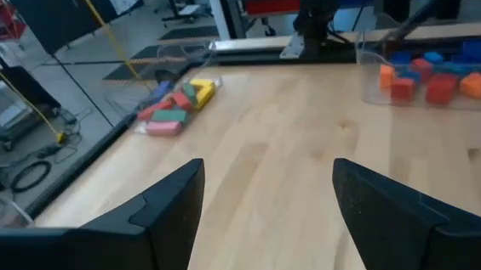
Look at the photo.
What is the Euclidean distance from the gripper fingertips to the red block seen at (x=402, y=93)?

44.7 centimeters

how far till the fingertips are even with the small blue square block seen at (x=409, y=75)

34.6 centimeters

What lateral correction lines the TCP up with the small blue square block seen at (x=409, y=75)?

26.0 centimeters to the right

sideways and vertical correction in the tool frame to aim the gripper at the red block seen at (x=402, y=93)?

26.2 centimeters to the right; 5.2 centimeters down

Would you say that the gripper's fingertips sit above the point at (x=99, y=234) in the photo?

yes

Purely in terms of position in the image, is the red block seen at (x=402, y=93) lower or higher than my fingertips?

higher

